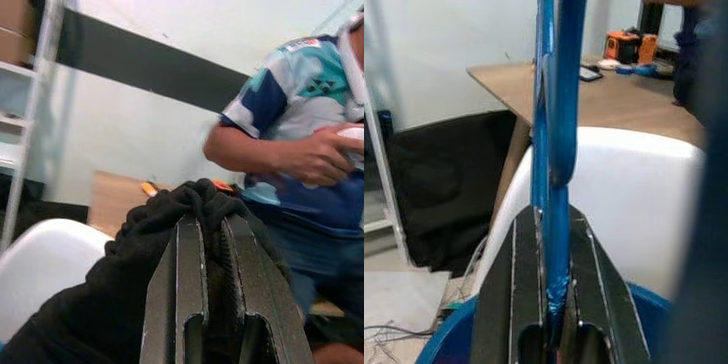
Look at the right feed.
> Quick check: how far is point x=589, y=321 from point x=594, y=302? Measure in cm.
0.4 centimetres
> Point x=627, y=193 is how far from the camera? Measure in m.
0.484 metres
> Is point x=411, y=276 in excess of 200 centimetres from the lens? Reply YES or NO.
NO
